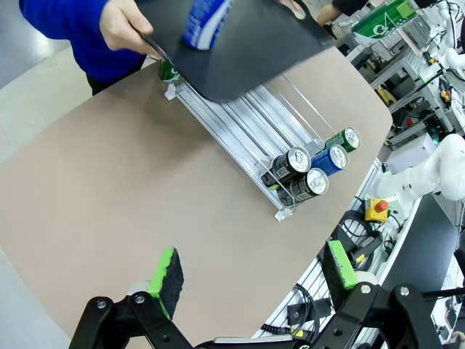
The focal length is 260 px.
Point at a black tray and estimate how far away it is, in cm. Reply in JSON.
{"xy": [262, 40], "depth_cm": 46.1}
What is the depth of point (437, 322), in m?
0.767
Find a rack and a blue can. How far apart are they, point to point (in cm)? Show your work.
Rack: pixel (257, 126), depth ≈ 61.5 cm
Blue can: pixel (331, 160), depth ≈ 48.7 cm
Difference in the image plane ≈ 15.9 cm
Depth difference = 61.5 - 48.7 = 12.8 cm
Distance = √(difference in the image plane² + depth difference²) = √(15.9² + 12.8²) = 20.4 cm
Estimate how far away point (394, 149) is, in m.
2.294
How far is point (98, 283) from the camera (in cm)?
40.2
